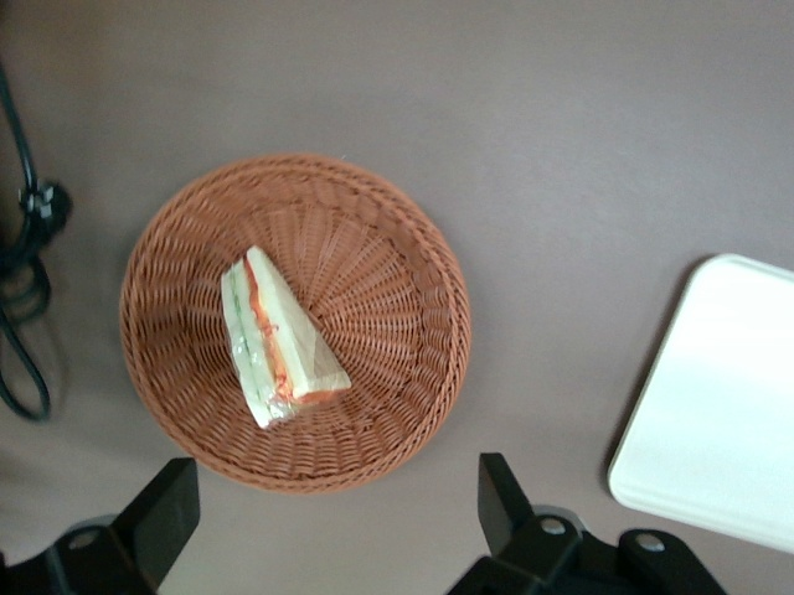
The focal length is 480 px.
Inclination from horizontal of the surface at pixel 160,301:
62°
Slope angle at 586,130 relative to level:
0°
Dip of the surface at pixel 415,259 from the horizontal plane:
63°
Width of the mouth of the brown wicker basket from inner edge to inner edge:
273 mm
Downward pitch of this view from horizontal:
79°
